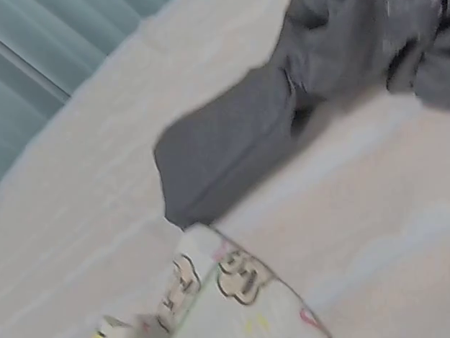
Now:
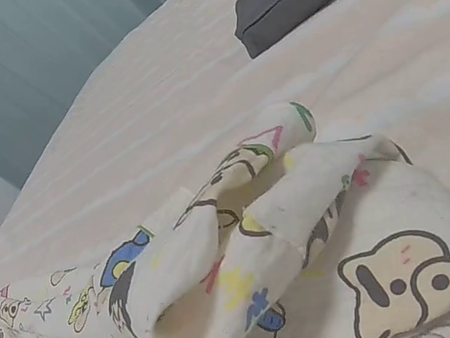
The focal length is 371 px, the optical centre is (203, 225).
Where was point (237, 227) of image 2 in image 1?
moved
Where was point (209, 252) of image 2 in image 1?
moved
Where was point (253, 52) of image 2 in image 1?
[192, 235]
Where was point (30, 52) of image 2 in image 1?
out of view
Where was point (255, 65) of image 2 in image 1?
[199, 257]
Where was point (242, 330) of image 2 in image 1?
moved
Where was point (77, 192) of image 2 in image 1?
out of view
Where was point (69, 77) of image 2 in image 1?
out of view
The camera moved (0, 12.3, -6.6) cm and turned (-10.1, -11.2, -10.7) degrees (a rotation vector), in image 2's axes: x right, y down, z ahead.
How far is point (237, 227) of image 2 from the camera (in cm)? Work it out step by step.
In image 1: it moved, so can't triangulate
Depth by eye ≈ 10.0 cm
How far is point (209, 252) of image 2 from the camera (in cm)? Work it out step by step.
In image 1: it moved, so can't triangulate
Depth by eye ≈ 9.8 cm
